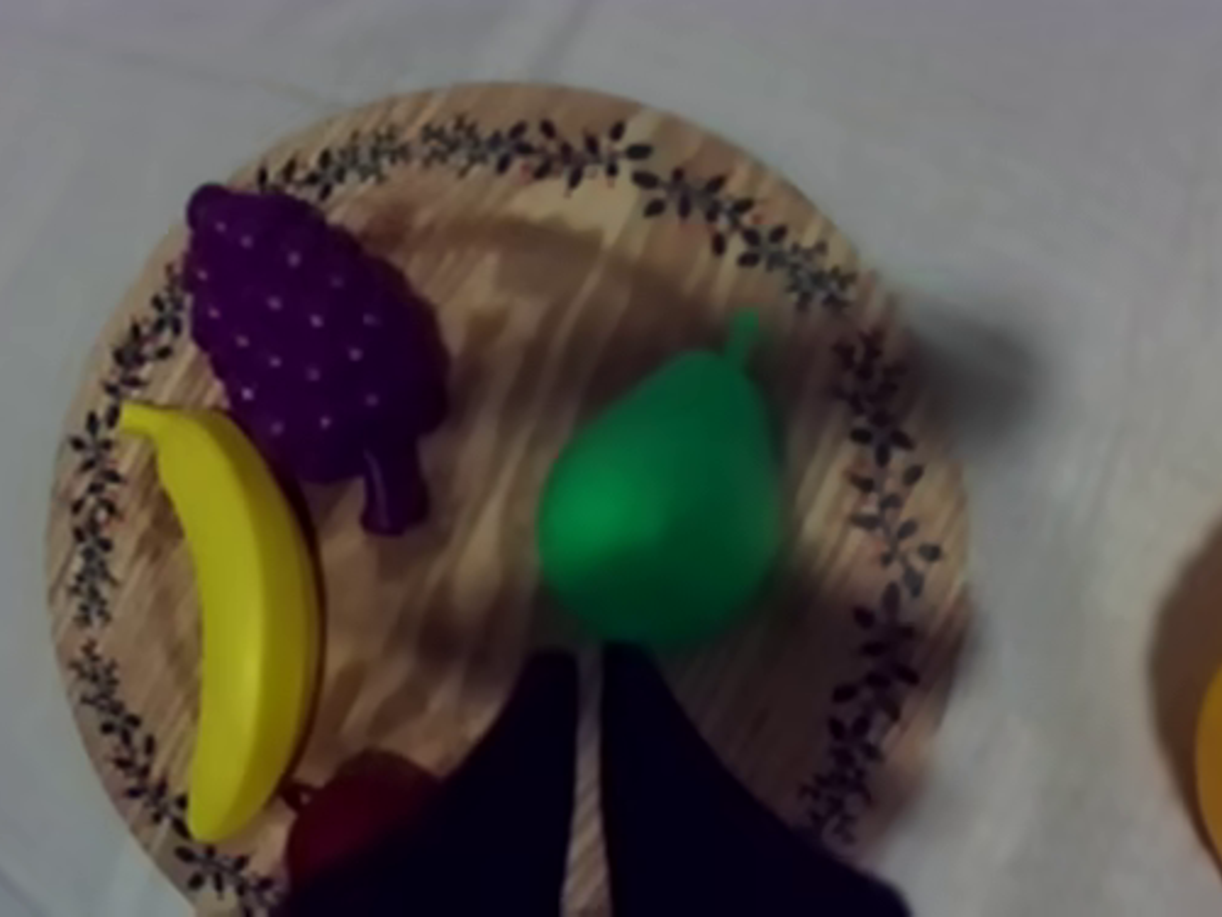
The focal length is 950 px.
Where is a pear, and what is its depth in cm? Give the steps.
Pixel: (657, 528)
Opposite edges: (639, 387), (681, 644)
Size in the image = √((681 − 639)² + (644 − 387)²) = 260 px
Actual size ≈ 6.5 cm
Distance from the camera = focal length × actual size ÷ size in the image = 950 × 6.5 ÷ 260 = 23.8 cm
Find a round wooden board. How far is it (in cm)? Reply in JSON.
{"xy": [584, 228], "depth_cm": 28.7}
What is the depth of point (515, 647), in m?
0.280
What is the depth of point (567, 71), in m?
0.303
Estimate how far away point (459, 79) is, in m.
0.308
